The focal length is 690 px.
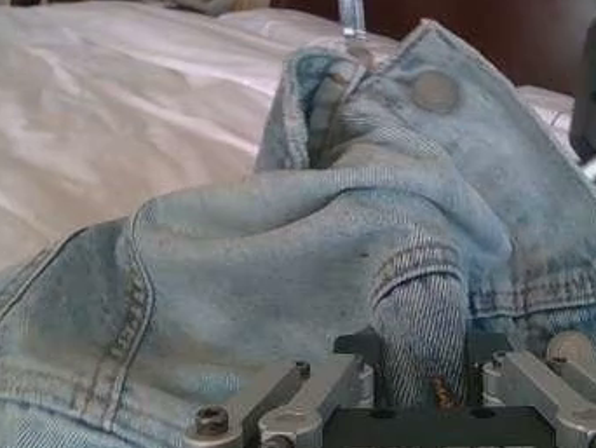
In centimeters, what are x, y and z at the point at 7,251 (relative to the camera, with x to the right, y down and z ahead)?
(-21.5, 2.0, 54.4)

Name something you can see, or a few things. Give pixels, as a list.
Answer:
- denim jacket (347, 253)

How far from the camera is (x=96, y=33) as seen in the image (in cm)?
152.9

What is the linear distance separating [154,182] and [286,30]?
4.530 ft

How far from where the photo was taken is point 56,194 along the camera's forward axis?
2.167 ft

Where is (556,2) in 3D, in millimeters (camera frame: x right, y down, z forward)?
(759, -652, 1916)

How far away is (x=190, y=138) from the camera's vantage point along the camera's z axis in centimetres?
93.7

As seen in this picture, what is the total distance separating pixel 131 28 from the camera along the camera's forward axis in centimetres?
153.2

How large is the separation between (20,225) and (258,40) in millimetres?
1070

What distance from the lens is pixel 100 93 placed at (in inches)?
42.55

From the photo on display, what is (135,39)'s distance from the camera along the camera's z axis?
148.6 cm

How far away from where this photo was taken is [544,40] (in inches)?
77.32

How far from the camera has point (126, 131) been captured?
2.963ft
